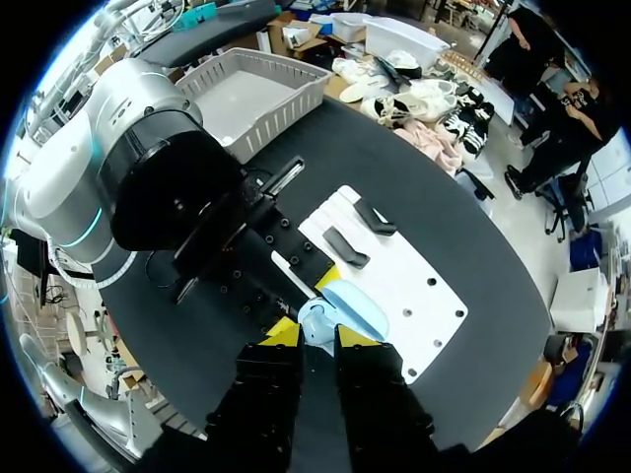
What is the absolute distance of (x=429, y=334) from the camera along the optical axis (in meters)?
0.269

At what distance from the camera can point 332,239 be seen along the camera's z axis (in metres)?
0.270

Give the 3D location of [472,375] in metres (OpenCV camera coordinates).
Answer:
(0.289, 0.244, 0.257)

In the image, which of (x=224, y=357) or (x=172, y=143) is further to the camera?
(x=224, y=357)

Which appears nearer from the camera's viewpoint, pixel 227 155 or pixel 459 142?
pixel 227 155

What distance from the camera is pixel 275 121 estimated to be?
0.301 m

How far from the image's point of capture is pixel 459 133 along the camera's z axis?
0.574m

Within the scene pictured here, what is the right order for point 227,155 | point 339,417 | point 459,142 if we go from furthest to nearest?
point 459,142 → point 339,417 → point 227,155

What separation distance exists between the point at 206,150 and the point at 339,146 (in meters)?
0.308

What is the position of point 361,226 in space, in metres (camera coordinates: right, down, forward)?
(0.061, -0.031, 0.300)

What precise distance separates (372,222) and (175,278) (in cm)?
33.1

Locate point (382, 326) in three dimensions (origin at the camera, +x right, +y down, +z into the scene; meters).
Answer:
(0.035, 0.045, 0.108)

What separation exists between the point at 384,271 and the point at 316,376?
186mm

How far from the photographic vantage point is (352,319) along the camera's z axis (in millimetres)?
115

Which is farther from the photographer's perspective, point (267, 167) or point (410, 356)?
point (267, 167)

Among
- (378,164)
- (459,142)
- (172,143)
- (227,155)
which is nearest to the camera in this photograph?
(172,143)

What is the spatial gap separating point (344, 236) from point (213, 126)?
0.370 m

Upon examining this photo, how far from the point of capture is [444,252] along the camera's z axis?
301mm

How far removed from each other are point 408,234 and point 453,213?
0.350 ft

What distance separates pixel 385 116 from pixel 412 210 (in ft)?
1.564

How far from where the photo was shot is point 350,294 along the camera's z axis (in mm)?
113

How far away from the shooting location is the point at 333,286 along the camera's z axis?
0.115 meters

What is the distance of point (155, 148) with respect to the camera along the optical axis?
0.049 meters
